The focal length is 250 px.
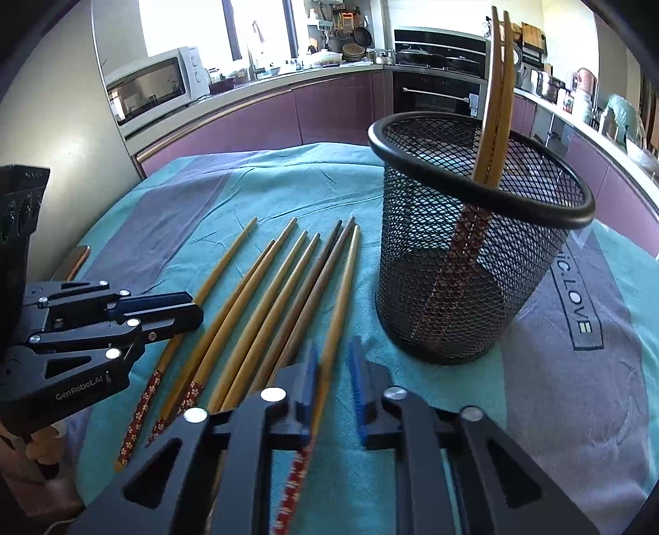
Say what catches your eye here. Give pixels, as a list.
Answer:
- black mesh holder (474, 268)

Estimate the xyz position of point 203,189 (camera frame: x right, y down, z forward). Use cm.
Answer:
(-14.6, -10.9, 24.8)

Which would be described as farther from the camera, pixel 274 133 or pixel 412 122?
pixel 274 133

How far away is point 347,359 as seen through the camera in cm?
12.2

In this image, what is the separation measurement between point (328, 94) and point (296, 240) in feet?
4.285

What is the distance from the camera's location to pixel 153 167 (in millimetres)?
466

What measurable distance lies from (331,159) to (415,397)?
0.796 feet

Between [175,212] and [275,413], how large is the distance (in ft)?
0.845

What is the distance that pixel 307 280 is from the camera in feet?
0.506

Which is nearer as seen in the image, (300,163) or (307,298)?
(307,298)

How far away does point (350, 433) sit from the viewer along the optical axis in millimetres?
99

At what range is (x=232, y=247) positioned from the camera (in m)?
0.181

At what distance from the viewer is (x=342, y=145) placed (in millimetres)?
268

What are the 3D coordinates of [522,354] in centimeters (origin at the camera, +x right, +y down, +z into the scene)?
(10.6, 3.9, 10.7)

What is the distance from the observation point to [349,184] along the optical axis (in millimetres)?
216

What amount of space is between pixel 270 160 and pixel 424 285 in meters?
0.259

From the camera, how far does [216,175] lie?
10.19 inches

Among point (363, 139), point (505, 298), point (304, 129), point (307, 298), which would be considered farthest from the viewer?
point (363, 139)
